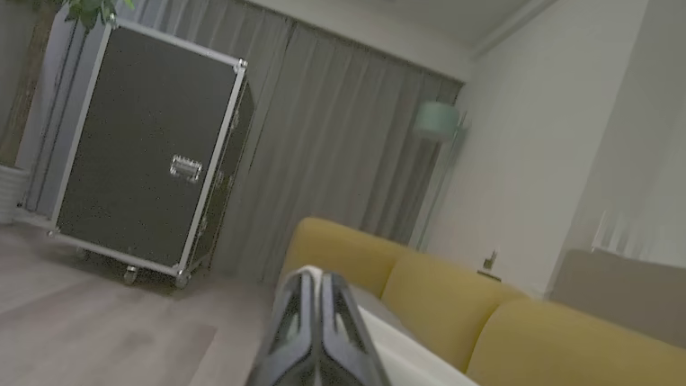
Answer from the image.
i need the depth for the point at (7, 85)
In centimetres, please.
270.6 cm.
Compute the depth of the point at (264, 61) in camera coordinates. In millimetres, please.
3499 mm.
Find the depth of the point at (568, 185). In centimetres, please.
184.7 cm.
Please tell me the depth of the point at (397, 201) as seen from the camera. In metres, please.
3.631 m.
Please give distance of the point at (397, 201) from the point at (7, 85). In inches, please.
111.5 in.
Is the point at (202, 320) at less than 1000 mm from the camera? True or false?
False.
